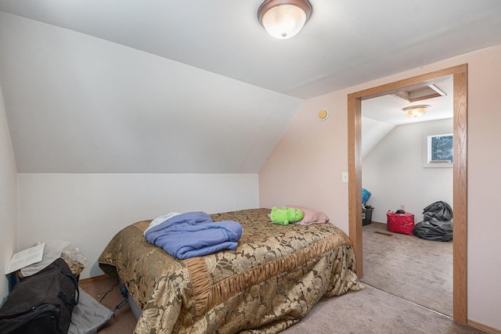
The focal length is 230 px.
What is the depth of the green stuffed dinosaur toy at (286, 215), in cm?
255.7
